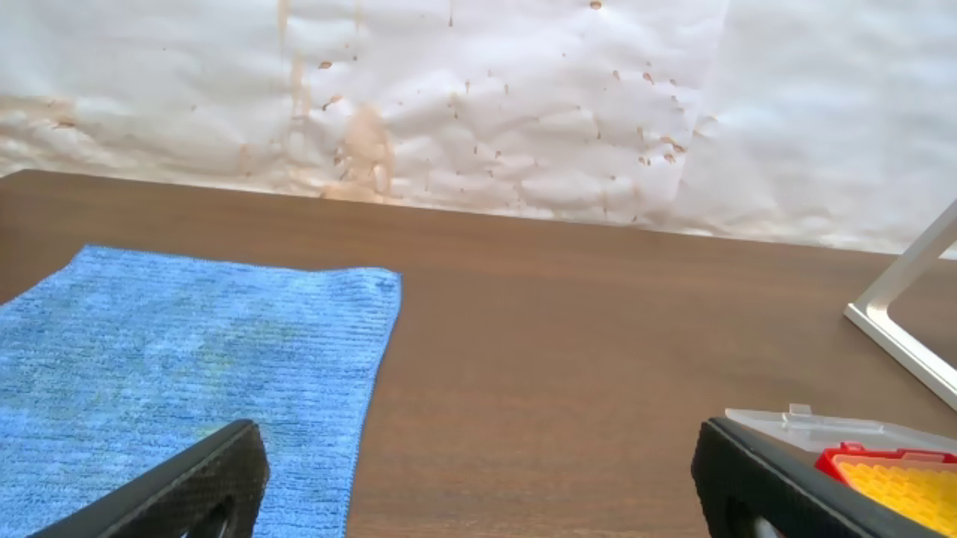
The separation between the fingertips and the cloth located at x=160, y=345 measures 13.3 in.
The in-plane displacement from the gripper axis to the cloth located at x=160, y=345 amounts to 9.3 in left and 5.1 in down.
